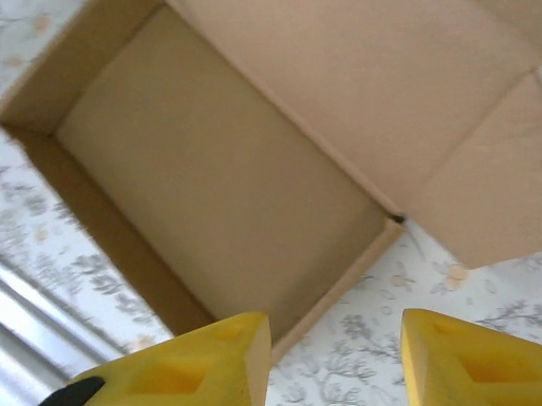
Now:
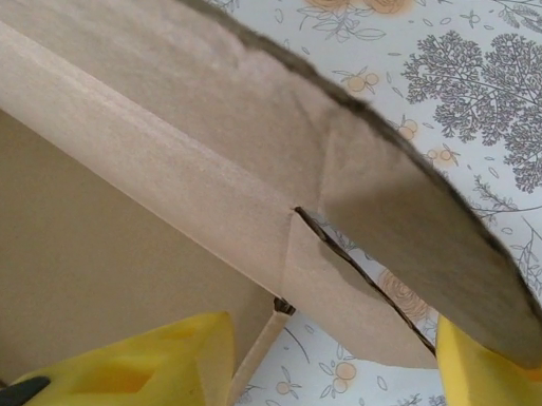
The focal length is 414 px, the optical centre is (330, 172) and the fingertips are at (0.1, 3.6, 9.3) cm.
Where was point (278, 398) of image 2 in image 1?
[392, 289]
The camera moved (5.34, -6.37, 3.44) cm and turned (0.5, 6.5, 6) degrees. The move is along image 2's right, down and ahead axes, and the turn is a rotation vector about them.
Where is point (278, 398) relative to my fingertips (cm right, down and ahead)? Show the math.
Match in image 1: (392, 289)
Lens distortion: small
Without the rotation = (392, 289) rotated by (-0.5, -6.5, -6) degrees = (357, 287)
Disparity in y = 287 − 398 = -111 px
Pixels from centre = 287 − 172 = 115 px
Depth = (focal length × move down − pixels from centre × move ahead) / disparity = (414 × (-6.37) − 115 × 3.44) / (-111) = (-2637.18 − 395.6) / (-111) = -3032.78 / (-111) = 27.3 cm
Right of the camera ≈ -3.5 cm
Down from the camera ≈ 15.0 cm
From the fingertips = (right, down, depth) − fingertips = (-3.5, 15.0, 27.3) − (0.1, 3.6, 9.3) = (-3.6, 11.4, 18.0) cm
Is that point where the fingertips would close? no
